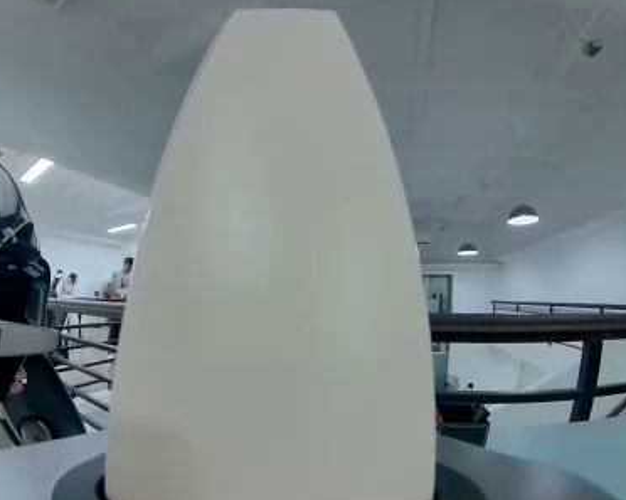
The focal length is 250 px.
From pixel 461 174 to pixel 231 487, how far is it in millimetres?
4994

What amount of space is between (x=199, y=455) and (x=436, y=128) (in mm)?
4098

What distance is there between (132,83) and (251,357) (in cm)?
310.0

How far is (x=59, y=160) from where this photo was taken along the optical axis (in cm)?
156.2

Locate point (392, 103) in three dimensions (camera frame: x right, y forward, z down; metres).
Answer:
(1.017, 3.031, -1.822)

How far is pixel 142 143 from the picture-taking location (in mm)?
2241

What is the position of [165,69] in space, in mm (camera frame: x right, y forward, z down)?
(-1451, 2200, -1993)

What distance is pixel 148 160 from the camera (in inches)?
92.39

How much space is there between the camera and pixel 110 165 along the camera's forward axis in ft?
6.528

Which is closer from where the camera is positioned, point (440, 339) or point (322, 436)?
point (322, 436)

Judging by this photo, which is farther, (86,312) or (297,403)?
(86,312)

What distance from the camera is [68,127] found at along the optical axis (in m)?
1.562

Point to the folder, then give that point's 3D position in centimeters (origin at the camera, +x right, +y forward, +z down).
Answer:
(278, 295), at (-0.7, 5.4, 1.0)

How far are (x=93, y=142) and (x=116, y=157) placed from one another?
27.8 centimetres

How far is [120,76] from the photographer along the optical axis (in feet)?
6.046

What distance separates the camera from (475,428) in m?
0.306

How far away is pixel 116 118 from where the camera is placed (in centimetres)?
194.2
